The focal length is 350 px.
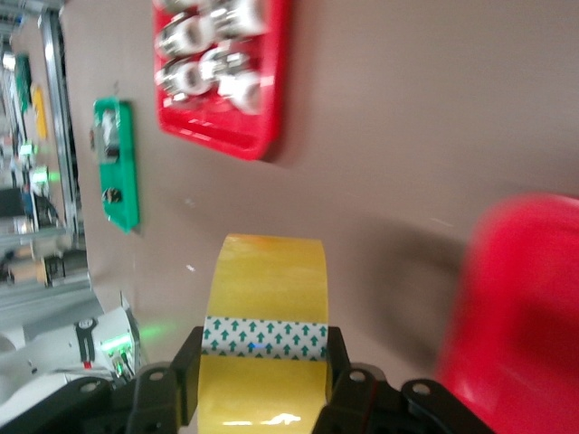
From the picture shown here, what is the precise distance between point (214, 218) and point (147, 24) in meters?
0.42

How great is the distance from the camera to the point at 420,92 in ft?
0.85

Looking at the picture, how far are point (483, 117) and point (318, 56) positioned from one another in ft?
0.56

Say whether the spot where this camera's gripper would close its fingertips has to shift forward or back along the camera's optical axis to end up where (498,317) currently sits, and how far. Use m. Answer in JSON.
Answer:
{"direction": "forward", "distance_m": 0.065}

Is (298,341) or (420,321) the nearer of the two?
(298,341)

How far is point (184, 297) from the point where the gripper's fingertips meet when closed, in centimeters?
58.7

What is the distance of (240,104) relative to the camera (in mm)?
378

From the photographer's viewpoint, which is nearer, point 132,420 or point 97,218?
point 132,420

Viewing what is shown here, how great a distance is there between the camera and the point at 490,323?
228mm

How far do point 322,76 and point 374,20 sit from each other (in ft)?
0.23

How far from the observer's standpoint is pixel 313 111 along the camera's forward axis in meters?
0.35

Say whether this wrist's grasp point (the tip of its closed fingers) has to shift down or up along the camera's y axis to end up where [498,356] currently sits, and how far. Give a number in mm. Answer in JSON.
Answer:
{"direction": "down", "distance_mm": 36}

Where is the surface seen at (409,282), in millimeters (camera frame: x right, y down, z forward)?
(98, 53, 290)

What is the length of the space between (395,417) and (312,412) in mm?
40

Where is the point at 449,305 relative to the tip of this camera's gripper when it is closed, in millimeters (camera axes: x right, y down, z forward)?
(131, 6, 102)

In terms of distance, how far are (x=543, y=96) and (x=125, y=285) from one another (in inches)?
45.85

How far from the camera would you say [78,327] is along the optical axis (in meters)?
1.01

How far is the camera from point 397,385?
0.32 m

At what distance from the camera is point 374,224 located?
310 mm

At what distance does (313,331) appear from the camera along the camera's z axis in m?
0.14

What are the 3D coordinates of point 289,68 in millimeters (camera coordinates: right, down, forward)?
(-2, -159, 368)

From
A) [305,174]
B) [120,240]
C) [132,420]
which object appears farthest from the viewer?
[120,240]

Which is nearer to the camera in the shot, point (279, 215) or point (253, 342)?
point (253, 342)

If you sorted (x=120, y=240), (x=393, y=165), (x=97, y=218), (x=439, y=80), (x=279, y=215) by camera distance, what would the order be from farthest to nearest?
(x=97, y=218)
(x=120, y=240)
(x=279, y=215)
(x=393, y=165)
(x=439, y=80)

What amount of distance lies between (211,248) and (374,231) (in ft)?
1.10

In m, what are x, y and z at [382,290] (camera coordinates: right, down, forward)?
(0.081, 0.065, 0.313)

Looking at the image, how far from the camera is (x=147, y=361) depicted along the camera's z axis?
1.02 metres
